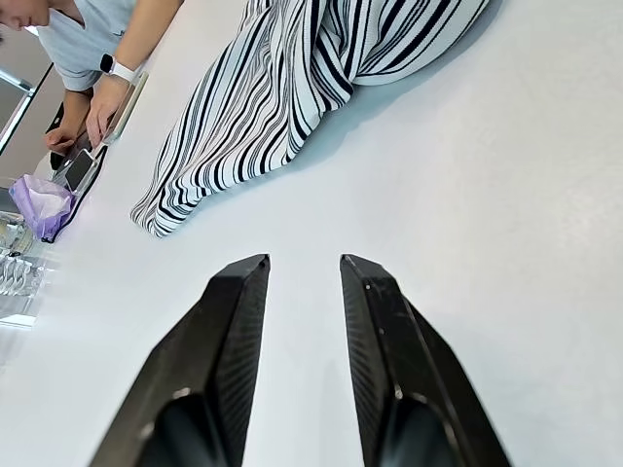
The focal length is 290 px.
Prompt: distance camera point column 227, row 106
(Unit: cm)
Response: About 29.0 cm from the camera.

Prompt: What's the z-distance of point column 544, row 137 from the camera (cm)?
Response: It's 11.8 cm away.

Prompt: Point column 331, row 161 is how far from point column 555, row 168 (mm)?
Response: Somewhere around 113 mm.

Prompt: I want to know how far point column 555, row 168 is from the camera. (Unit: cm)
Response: I'd say 11.3 cm.

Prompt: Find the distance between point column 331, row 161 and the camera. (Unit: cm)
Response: I'd say 18.7 cm.

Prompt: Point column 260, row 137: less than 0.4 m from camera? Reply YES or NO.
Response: YES.

